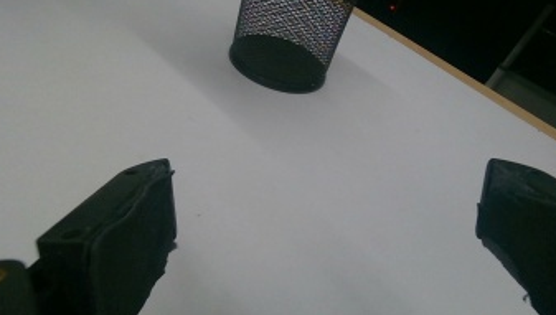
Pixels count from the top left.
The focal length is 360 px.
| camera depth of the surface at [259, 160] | 8.3 in. |
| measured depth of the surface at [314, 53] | 10.3 in. |
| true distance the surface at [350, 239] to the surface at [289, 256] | 1.4 in. |
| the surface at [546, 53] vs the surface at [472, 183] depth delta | 43.9 in. |
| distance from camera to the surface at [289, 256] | 6.6 in. |
